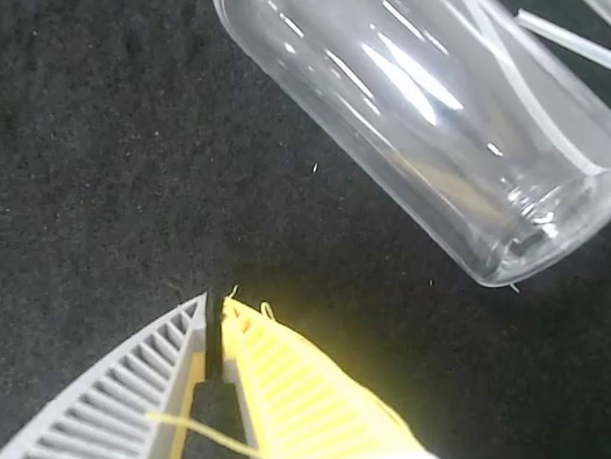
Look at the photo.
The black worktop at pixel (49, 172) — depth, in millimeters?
135 mm.

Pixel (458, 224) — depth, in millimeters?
132 mm.

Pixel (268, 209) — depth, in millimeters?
136 mm.

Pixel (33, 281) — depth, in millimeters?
133 mm.

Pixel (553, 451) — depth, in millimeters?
134 mm.

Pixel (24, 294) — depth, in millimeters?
133 mm.

